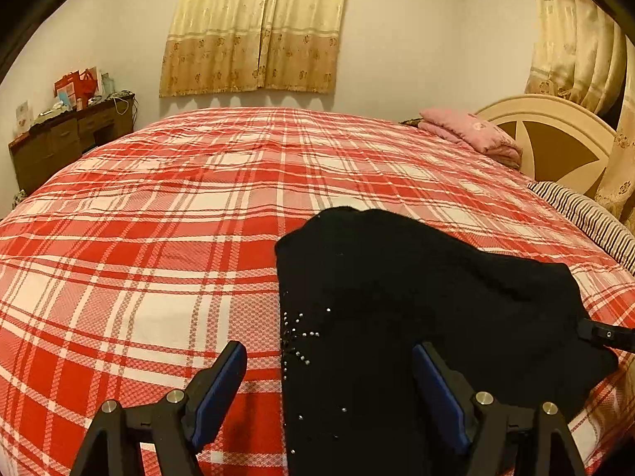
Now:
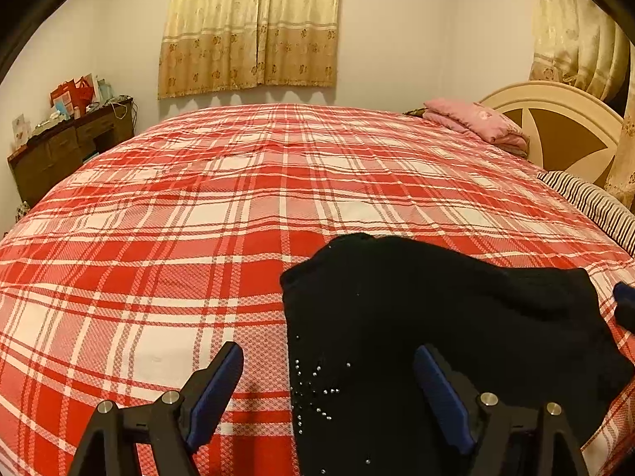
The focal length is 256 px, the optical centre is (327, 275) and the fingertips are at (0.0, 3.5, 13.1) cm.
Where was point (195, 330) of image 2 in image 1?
[195, 297]
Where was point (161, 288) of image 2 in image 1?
[163, 261]
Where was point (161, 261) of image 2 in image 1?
[164, 238]
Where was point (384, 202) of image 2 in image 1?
[374, 199]
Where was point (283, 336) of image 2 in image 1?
[276, 303]
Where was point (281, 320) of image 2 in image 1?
[275, 290]
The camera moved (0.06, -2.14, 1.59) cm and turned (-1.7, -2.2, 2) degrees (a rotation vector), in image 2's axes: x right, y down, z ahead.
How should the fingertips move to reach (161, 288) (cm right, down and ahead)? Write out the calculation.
Same point in image 1: (163, 261)
Lens distortion: too large to triangulate
Depth by eye ≈ 16.1 cm
Right of the camera ≈ -12.4 cm
Down from the camera ≈ 0.9 cm
Offset = (right, down, depth) − fingertips = (-12.4, 0.9, 16.1) − (0.0, 3.5, 13.1) = (-12.4, -2.6, 3.0) cm
If I closed now, would that point be between the fingertips? no
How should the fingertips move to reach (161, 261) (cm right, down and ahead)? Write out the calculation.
Same point in image 1: (164, 238)
Lens distortion: too large to triangulate
Depth by eye ≈ 17.9 cm
Right of the camera ≈ -13.7 cm
Down from the camera ≈ -1.2 cm
Offset = (right, down, depth) − fingertips = (-13.7, -1.2, 17.9) − (0.0, 3.5, 13.1) = (-13.7, -4.7, 4.8) cm
If I closed now, would that point be between the fingertips? no
